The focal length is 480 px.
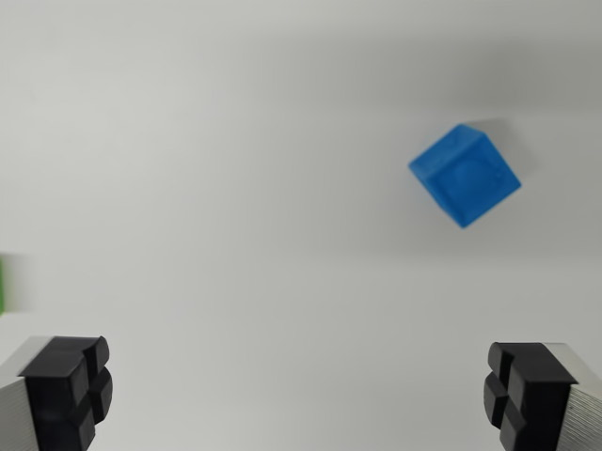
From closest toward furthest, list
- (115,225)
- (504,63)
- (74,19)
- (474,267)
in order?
(74,19), (504,63), (115,225), (474,267)

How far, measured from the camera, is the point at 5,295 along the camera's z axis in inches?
16.70

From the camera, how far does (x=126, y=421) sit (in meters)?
0.47

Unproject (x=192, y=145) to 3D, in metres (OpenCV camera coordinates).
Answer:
(-0.095, -0.067, 0.391)

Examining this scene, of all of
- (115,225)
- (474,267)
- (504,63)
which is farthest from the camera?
(474,267)

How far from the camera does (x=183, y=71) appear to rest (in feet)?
1.23

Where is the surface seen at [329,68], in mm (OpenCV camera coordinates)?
(17, -126, 378)

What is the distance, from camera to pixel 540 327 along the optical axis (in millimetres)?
457

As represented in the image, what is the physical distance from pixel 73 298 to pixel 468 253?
0.36 metres

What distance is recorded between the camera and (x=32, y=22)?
35.7 centimetres

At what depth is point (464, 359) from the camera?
46.5 cm

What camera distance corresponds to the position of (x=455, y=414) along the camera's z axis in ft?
1.59

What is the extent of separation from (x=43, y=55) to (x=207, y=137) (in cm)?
13.4

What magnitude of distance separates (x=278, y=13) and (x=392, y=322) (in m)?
0.29

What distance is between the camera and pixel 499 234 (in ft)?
1.40

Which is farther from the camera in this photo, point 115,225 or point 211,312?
point 211,312

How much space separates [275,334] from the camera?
448 mm

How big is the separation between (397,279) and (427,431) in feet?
0.57

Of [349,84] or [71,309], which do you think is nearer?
[349,84]

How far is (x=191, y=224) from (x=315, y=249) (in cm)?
11.1

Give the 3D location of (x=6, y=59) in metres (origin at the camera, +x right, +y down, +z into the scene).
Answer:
(-0.230, -0.128, 0.365)

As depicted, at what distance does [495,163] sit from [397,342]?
7.67 inches

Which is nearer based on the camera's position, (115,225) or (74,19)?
(74,19)
